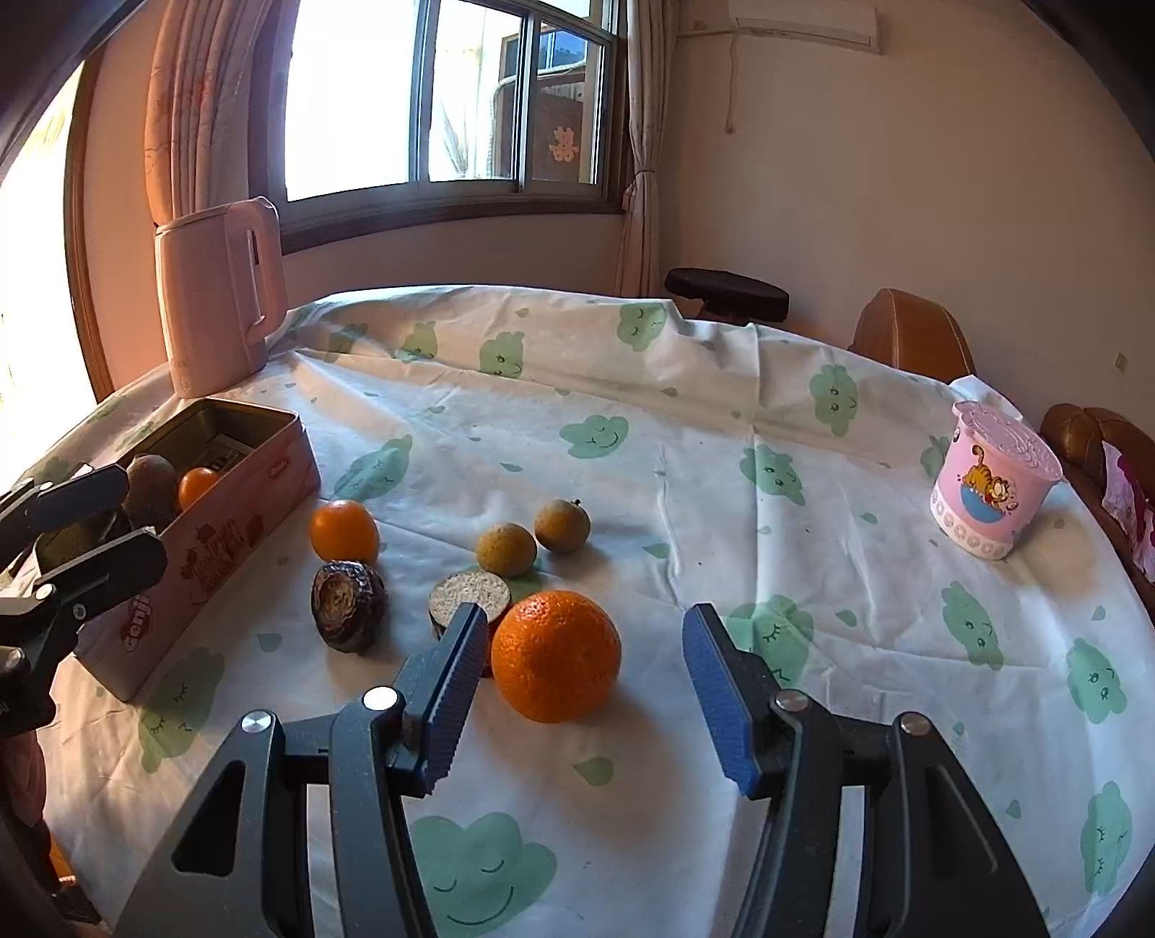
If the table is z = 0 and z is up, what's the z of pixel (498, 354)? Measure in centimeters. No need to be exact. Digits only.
2

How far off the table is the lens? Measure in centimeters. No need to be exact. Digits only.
16

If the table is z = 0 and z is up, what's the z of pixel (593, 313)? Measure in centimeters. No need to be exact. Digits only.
5

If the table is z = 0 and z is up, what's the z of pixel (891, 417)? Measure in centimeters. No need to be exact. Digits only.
3

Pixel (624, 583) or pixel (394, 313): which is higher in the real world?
pixel (394, 313)

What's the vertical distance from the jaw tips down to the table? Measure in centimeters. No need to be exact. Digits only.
5

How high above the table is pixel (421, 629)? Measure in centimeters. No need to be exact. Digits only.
0

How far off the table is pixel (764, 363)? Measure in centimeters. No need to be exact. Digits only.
4

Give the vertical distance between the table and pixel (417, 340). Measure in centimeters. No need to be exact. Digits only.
2

